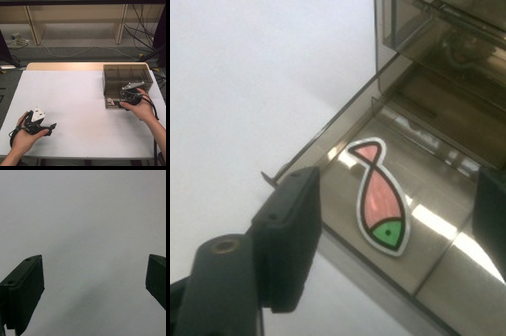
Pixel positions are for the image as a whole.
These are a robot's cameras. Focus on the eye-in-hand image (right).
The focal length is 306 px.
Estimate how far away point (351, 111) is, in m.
0.18
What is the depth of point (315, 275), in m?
0.14
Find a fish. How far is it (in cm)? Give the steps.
Position in the image: (380, 196)
Edge pixels: (367, 138), (390, 255)
Apparent size = √((390 - 367)² + (255 - 138)²) = 119 px
Actual size ≈ 6.3 cm
Distance = focal length · actual size / apparent size = 306 · 6.3 / 119 = 16.2 cm
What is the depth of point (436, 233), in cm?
14.4
